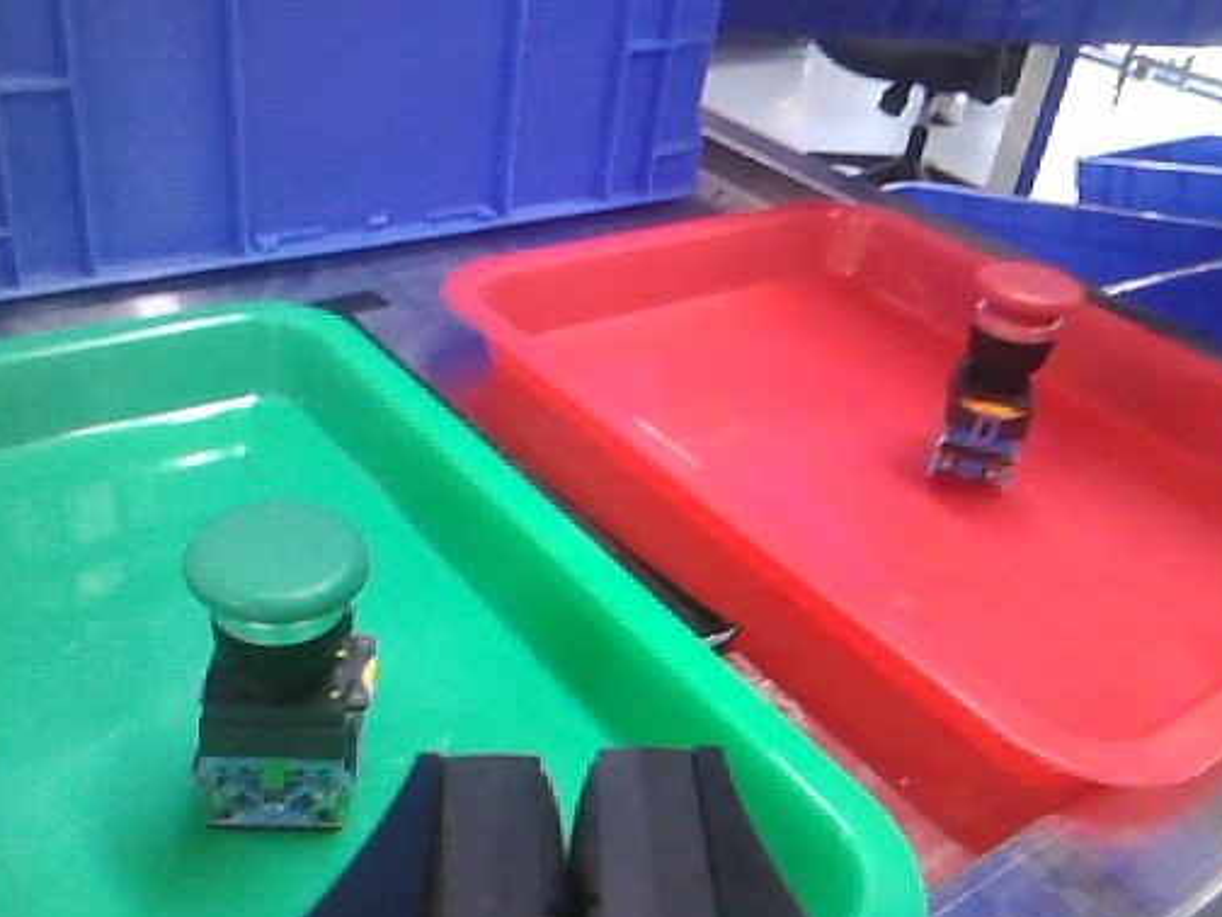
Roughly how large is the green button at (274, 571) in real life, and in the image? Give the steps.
True span ≈ 3.7 cm
Edge pixels: (185, 571), (369, 571)
Apparent span = 369 − 185 = 184 px
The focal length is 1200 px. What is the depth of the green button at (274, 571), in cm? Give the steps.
Depth = focal length × true span ÷ apparent span = 1200 × 3.7 ÷ 184 = 24.1 cm
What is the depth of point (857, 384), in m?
0.493
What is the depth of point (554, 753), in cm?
31.0
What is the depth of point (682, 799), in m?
0.102
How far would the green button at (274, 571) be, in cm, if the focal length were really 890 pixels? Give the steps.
Depth = focal length × true span ÷ apparent span = 890 × 3.7 ÷ 184 = 17.9 cm
